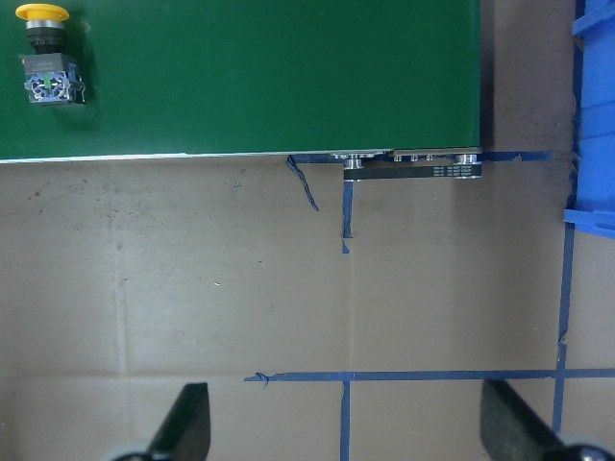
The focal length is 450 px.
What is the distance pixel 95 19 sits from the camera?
38.9 centimetres

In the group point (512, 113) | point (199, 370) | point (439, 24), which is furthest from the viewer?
point (199, 370)

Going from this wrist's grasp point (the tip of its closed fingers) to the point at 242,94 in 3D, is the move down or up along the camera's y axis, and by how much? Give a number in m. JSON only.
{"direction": "up", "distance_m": 0.177}

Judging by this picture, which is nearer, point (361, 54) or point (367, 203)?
point (361, 54)

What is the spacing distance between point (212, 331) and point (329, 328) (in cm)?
12.7

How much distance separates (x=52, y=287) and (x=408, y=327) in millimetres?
388

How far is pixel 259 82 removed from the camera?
392 millimetres

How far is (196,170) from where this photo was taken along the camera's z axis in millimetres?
468

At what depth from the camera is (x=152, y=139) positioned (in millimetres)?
397

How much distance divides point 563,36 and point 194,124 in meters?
0.378

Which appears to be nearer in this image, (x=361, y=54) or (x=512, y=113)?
(x=361, y=54)

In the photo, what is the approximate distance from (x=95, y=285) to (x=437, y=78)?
0.404 metres

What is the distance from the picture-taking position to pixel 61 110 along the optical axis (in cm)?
39.6

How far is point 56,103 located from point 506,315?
0.488 m

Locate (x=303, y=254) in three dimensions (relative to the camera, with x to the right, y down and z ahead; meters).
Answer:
(-0.007, 0.026, 0.477)

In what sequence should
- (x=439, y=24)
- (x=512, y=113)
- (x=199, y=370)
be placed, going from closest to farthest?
(x=439, y=24) < (x=512, y=113) < (x=199, y=370)

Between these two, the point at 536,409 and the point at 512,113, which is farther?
the point at 536,409

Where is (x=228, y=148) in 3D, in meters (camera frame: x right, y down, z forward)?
(-0.072, -0.073, 0.397)

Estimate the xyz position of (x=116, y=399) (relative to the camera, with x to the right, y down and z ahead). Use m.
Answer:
(-0.214, 0.188, 0.496)

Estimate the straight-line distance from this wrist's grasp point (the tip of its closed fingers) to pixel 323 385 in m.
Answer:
0.352

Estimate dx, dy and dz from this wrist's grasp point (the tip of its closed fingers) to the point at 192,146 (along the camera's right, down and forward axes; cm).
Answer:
(-11.5, -13.2, 23.6)

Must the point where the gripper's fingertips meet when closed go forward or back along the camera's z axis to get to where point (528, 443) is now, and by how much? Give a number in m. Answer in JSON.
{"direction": "back", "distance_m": 0.047}

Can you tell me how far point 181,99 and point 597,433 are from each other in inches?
22.29

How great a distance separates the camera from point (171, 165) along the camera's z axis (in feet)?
1.533

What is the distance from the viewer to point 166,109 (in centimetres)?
39.5

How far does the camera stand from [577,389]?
49.3 centimetres

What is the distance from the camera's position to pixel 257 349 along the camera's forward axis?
0.489 meters
